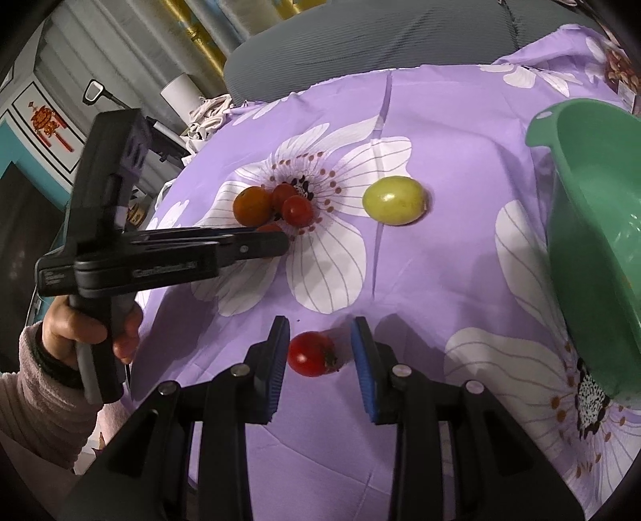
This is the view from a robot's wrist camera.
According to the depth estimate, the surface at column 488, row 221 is 5 in from the camera.
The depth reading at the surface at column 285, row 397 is 5 in.
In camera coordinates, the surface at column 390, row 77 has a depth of 13 in.
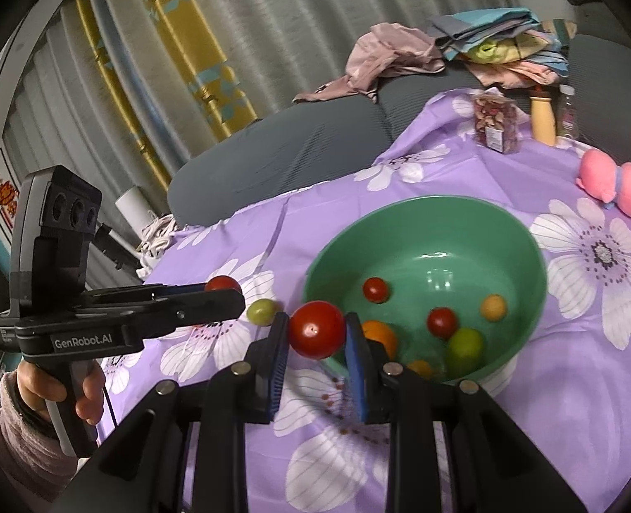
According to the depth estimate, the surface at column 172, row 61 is 31 in from the camera.
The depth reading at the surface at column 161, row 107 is 35 in.
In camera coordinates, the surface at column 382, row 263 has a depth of 11 in.
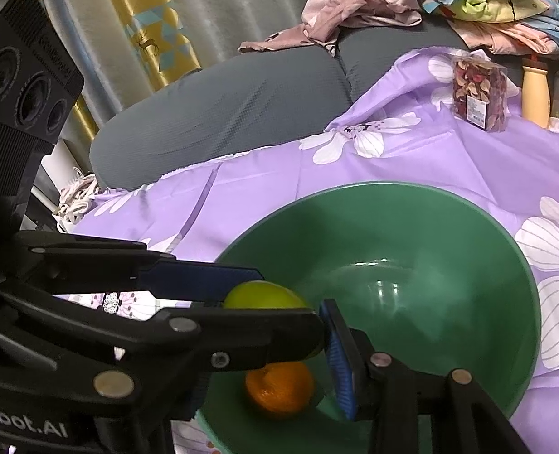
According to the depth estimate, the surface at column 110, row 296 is 12 in from the camera.
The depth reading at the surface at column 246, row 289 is 4 in.
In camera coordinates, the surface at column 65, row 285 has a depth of 4 in.
